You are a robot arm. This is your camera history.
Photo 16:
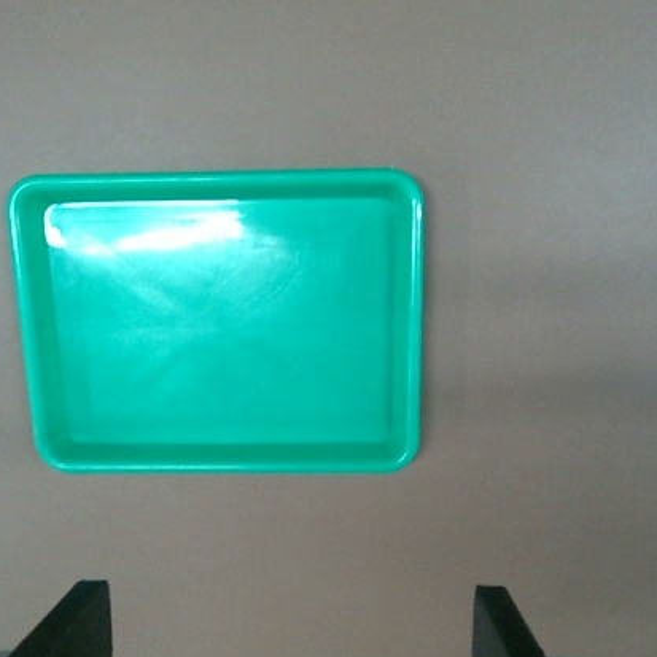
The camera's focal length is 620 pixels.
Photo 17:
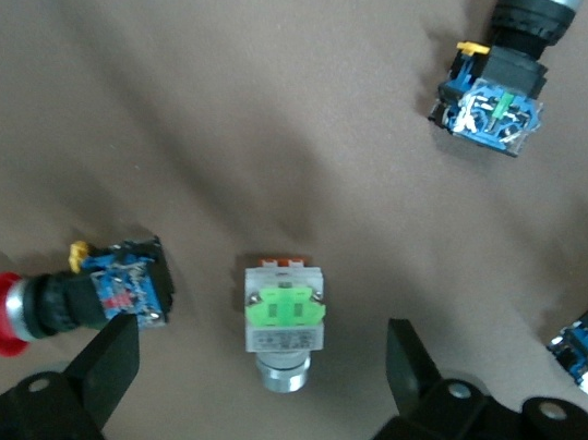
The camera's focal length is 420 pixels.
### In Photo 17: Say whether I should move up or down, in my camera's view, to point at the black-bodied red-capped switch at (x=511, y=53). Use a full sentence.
In the gripper's camera frame, the direction toward the black-bodied red-capped switch at (x=511, y=53) is up.

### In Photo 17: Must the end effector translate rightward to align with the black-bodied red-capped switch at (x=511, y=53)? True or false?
true

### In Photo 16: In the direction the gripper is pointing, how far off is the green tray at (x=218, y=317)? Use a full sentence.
The gripper's remaining advance to be level with the green tray at (x=218, y=317) is 38.1 cm.

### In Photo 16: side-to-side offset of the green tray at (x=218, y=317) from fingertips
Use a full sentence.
In the left-right direction, the green tray at (x=218, y=317) is displaced from the claw by 8.9 cm left.

